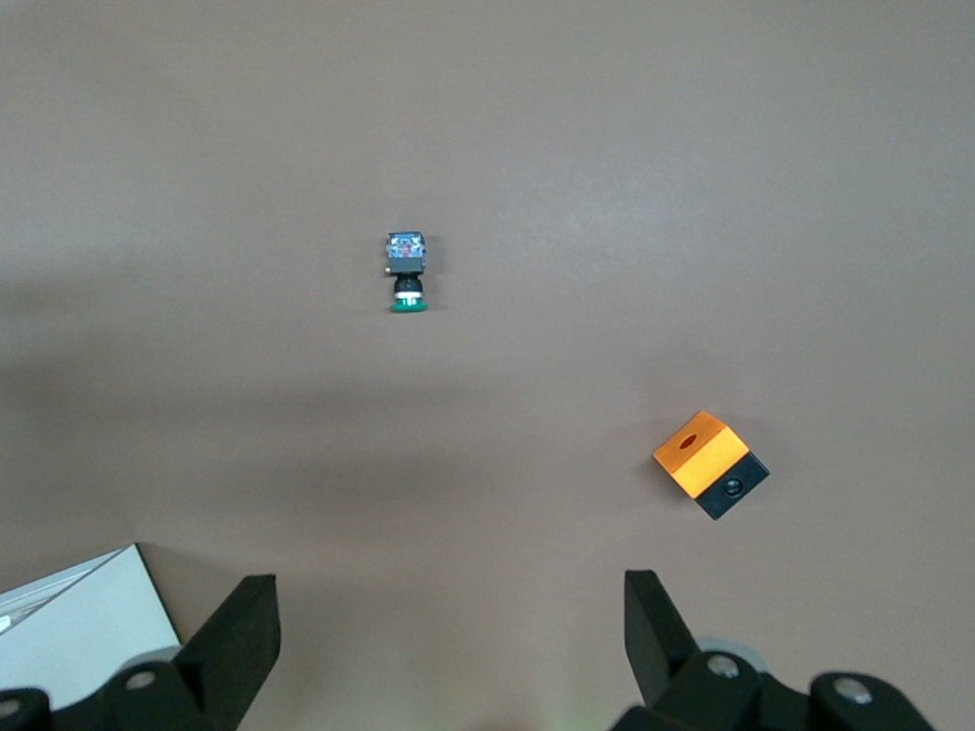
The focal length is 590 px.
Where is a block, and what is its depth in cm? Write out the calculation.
Pixel: (706, 457)
Edges: (681, 430), (742, 497)
Apparent span = √((742 - 681)² + (497 - 430)²) = 91 px
Real span ≈ 9.0 cm
Distance from the camera = focal length × real span / apparent span = 590 × 9.0 / 91 = 58.4 cm
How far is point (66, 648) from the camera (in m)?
0.54
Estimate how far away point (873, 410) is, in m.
0.63
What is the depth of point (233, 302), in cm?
62.7
